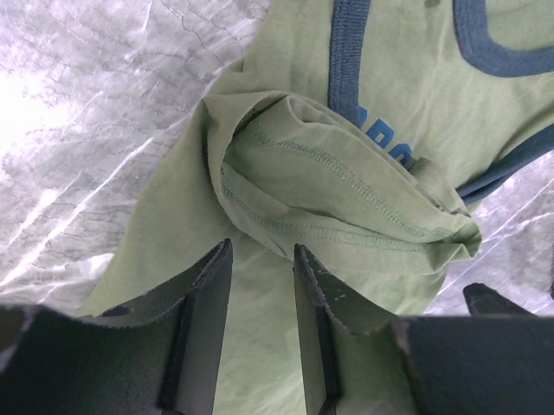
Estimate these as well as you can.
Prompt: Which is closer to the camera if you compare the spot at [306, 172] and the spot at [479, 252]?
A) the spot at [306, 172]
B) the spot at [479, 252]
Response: A) the spot at [306, 172]

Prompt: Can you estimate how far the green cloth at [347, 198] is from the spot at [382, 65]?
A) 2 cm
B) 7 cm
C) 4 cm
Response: B) 7 cm

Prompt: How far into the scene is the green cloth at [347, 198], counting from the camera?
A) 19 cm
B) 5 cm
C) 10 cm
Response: A) 19 cm

